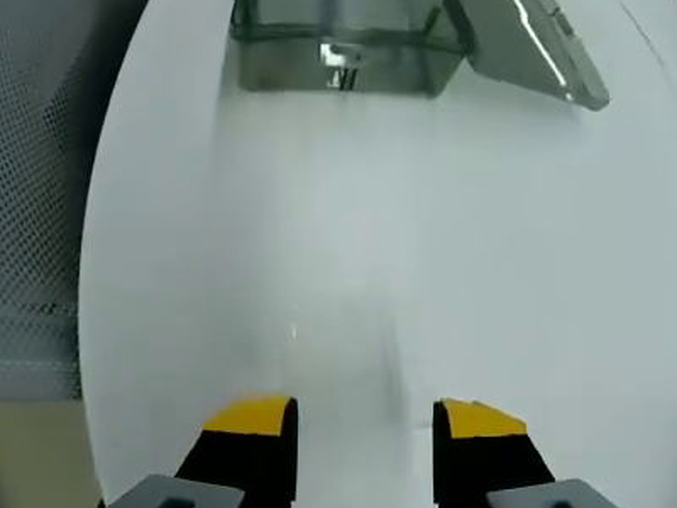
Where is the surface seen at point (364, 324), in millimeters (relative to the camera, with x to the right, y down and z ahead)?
(11, 30, 151)

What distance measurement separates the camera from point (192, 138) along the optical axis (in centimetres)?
16.2

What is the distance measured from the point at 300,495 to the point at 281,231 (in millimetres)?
117

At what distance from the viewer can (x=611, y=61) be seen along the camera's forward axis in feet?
0.775

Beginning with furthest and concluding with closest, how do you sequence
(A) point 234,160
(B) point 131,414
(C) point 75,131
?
(C) point 75,131 → (A) point 234,160 → (B) point 131,414

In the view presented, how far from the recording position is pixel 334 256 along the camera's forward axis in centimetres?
15.6

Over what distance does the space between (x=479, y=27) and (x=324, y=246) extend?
0.159 metres

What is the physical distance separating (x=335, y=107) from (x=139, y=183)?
0.351 ft

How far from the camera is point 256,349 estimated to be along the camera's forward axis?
142 millimetres

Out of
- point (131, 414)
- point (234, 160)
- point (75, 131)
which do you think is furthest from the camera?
point (75, 131)

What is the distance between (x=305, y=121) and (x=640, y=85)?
347 millimetres

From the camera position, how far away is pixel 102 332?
0.134m

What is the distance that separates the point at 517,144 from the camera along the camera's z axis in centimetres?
18.7

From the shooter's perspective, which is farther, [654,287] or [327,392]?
[654,287]

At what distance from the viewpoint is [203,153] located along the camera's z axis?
16.1cm

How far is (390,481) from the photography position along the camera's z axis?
134 mm

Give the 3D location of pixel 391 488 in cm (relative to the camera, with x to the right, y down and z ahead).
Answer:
(2.1, 10.4, 13.3)

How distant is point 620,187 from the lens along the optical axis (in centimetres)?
19.3

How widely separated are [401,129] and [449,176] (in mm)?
35

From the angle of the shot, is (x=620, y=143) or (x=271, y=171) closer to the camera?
(x=271, y=171)

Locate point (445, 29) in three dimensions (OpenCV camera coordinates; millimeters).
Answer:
(58, -126, 166)

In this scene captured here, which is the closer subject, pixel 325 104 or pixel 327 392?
pixel 327 392

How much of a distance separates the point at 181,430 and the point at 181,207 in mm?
99
